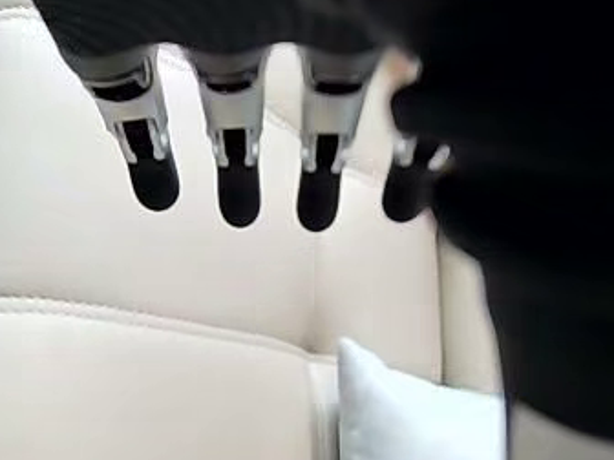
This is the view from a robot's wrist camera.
less depth (the spot at column 572, row 451 vs the spot at column 189, row 437)	spot at column 572, row 451
the spot at column 218, row 353 range from camera (inches)	16.3
the spot at column 4, row 55 distance from viewpoint (inches)	14.9
the spot at column 24, row 367 camera range (inches)	12.8
direct distance the spot at column 342, row 333–the spot at column 572, row 451 (inches)	19.0
the spot at column 342, row 333 range from camera (inches)	21.3
the spot at column 534, row 376 distance from lens (inches)	2.5
